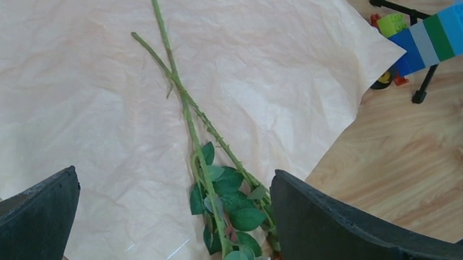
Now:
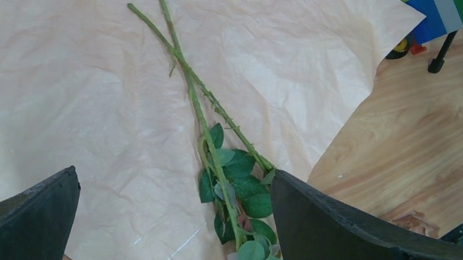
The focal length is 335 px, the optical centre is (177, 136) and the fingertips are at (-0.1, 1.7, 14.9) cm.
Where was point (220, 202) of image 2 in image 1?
[209, 214]
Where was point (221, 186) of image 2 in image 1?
[210, 199]
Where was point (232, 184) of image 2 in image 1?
[221, 198]
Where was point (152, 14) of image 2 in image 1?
[153, 42]
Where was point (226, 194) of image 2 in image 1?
[214, 207]
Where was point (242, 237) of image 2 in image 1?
[228, 248]
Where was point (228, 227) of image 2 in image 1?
[215, 238]
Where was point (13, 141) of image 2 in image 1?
[23, 149]
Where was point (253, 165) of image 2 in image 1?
[242, 182]
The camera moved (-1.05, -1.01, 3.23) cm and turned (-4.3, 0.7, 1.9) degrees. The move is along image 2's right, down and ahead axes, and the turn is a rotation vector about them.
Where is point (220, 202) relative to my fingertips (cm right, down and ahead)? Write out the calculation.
Match in image 1: (209, 214)
Lens distortion: small
Without the rotation = (209, 214) rotated by (4.3, -0.7, -1.9) degrees = (207, 187)
Shift in y = 187 − 202 = -15 px
Pixels from centre = 187 − 136 = 51 px
Depth = (focal length × move down − pixels from centre × move ahead) / shift = (335 × (-1.01) − 51 × 3.23) / (-15) = (-338.35 − 164.73) / (-15) = -503.08 / (-15) = 33.5 cm
Right of the camera = (x − centre x) × depth / focal length = (220 − 177) × 33.5 / 335 = 4.3 cm
Down from the camera = (y − centre y) × depth / focal length = (202 − 136) × 33.5 / 335 = 6.6 cm
From the fingertips = (right, down, depth) − fingertips = (4.3, 6.6, 33.5) − (-0.1, 1.7, 14.9) = (4.4, 4.9, 18.6) cm
Would closing now pinch that exact spot? no
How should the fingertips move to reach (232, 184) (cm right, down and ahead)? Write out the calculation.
Match in image 1: (221, 198)
Lens distortion: small
Without the rotation = (221, 198) rotated by (4.3, -0.7, -1.9) degrees = (218, 171)
Shift in x = 218 − 232 = -14 px
Pixels from centre = 218 − 177 = 41 px
Depth = (focal length × move right − pixels from centre × move ahead) / shift = (335 × (-1.05) − 41 × 3.23) / (-14) = (-351.75 − 132.43) / (-14) = -484.18 / (-14) = 34.6 cm
Right of the camera = (x − centre x) × depth / focal length = (232 − 177) × 34.6 / 335 = 5.7 cm
Down from the camera = (y − centre y) × depth / focal length = (184 − 136) × 34.6 / 335 = 5.0 cm
From the fingertips = (right, down, depth) − fingertips = (5.7, 5.0, 34.6) − (-0.1, 1.7, 14.9) = (5.8, 3.3, 19.7) cm
Would closing now pinch that exact spot? no
